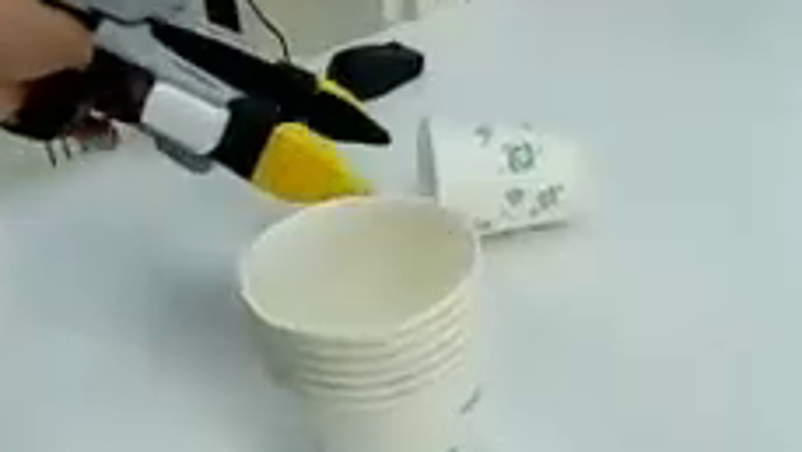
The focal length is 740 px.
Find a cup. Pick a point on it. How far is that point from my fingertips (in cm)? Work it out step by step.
Where the fingertips would meet: at (456, 432), depth ≈ 12.8 cm
Cup: at (506, 173), depth ≈ 38.8 cm
Ahead = object depth − fingertip depth = 38.8 − 12.8 = 26.0 cm
Right of the fingertips ≈ 4.7 cm
Down from the fingertips ≈ -3.3 cm
Distance = √(ahead² + right² + down²) = √(26.0² + 4.7² + (-3.3)²) = 26.6 cm
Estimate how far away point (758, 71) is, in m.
0.60
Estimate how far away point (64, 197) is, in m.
0.53
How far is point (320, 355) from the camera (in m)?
0.20
